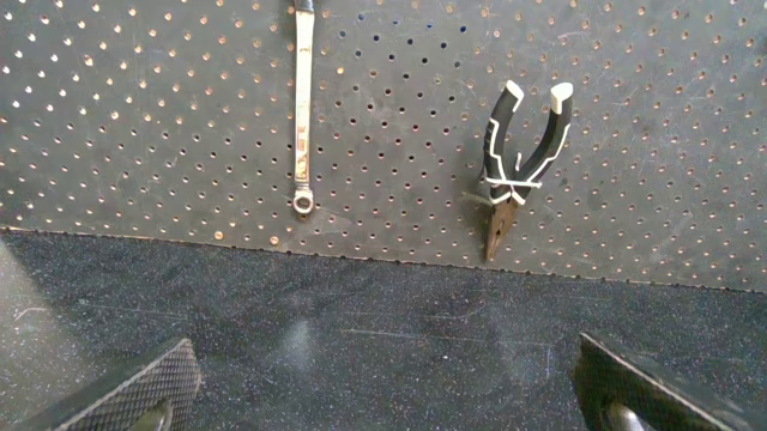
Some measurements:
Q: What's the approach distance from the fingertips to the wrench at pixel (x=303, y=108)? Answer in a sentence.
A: Only counting the approach direction, the wrench at pixel (x=303, y=108) is forward of the fingertip plane by 246 mm.
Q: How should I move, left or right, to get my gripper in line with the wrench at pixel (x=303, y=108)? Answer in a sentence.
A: To bring the tool in line with the wrench at pixel (x=303, y=108), nudge it left.
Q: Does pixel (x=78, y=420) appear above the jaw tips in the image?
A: No.
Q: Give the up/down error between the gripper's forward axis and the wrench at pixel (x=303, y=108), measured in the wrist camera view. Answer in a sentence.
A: The up/down offset of the wrench at pixel (x=303, y=108) from the tool axis, in the gripper's own frame, is 12 mm up.
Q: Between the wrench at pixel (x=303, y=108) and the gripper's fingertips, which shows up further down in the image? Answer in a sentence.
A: The gripper's fingertips are further down in the image.
